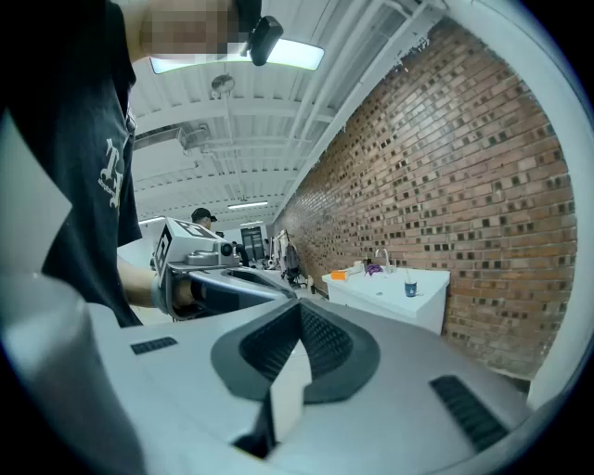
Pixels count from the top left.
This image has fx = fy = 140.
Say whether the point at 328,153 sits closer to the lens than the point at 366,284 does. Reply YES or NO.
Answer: NO.
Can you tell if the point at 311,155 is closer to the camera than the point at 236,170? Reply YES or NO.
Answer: YES.
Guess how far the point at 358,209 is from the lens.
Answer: 150 cm.
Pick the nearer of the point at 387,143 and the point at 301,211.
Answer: The point at 387,143.
